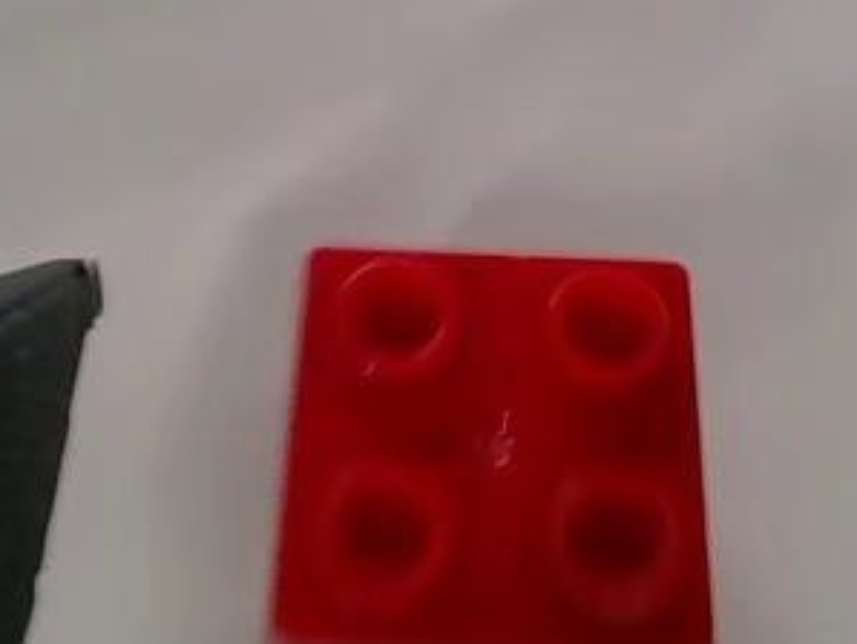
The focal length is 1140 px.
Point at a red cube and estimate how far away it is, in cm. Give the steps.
Position in the image: (493, 444)
Edges: (288, 455), (699, 462)
Size in pixels = √((699 − 288)² + (462 − 455)²) = 411 px
Physical size ≈ 3.6 cm
Depth = focal length × physical size ÷ size in pixels = 1140 × 3.6 ÷ 411 = 10.0 cm
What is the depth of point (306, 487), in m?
0.101
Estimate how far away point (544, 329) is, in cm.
10.5
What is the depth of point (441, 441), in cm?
10.1
